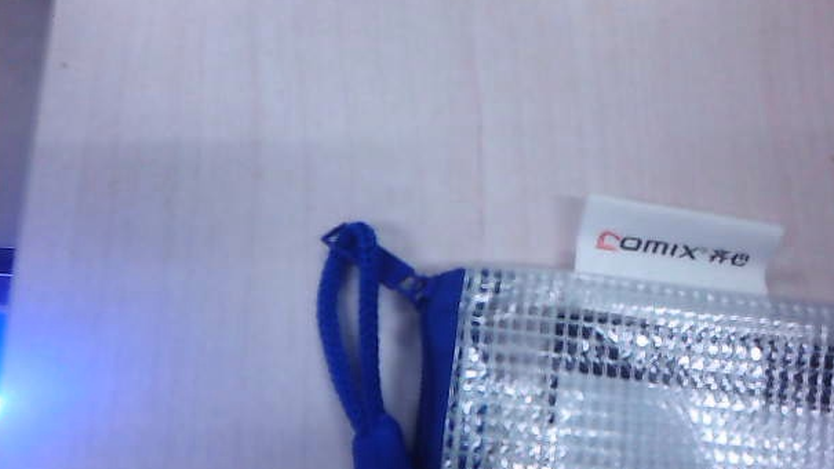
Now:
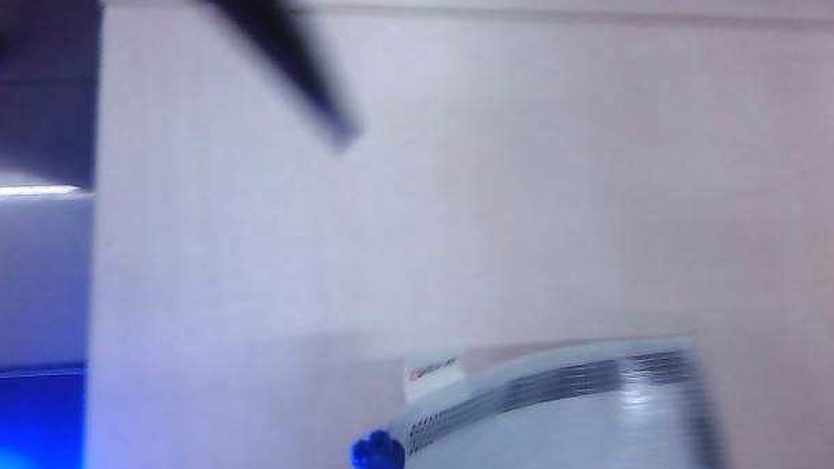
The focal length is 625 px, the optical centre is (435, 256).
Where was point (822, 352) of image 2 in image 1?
out of view
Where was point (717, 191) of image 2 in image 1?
out of view
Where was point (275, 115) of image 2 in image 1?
out of view
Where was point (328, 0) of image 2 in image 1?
out of view
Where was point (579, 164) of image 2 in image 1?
out of view
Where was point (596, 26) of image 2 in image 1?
out of view
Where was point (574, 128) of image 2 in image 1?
out of view
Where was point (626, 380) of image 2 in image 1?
out of view
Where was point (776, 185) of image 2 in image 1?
out of view
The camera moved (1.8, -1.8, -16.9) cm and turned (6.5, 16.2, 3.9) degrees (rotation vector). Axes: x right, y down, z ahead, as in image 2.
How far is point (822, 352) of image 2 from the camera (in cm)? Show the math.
In image 1: out of view, so can't triangulate
Depth ≈ 35.7 cm
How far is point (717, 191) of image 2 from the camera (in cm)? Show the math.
In image 1: out of view, so can't triangulate
Depth ≈ 37.5 cm
